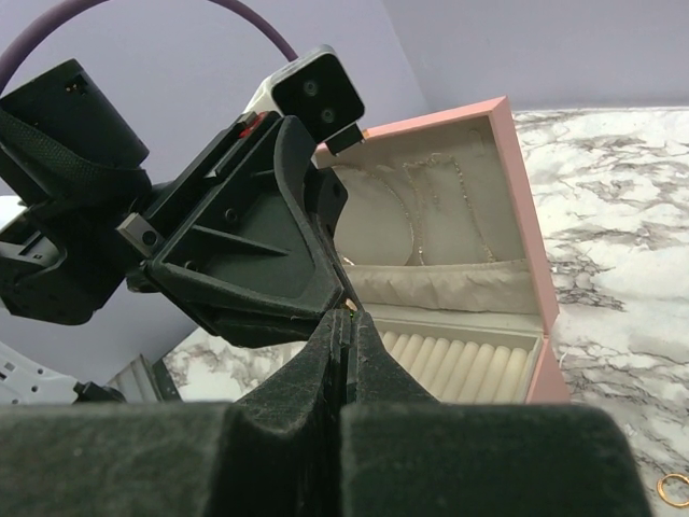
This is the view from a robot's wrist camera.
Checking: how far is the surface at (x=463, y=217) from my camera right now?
Approx. 34.2 cm.
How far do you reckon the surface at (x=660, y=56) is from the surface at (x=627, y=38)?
Approx. 4.8 cm.
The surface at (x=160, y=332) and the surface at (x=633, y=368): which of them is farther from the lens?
The surface at (x=160, y=332).
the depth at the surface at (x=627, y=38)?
Approx. 58.8 cm.
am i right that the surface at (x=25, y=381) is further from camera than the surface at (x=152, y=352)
No.
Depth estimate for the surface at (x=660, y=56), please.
Approx. 57.1 cm.
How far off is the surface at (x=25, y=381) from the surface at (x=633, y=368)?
Approx. 54.1 cm.
